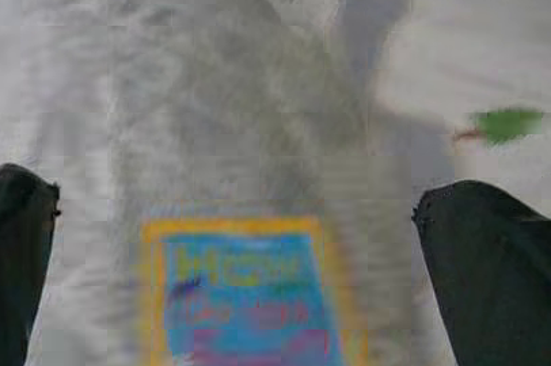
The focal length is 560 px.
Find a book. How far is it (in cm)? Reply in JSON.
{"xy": [254, 321], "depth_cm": 43.0}
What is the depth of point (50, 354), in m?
0.41
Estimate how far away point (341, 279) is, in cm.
46.9
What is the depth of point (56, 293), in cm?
44.8
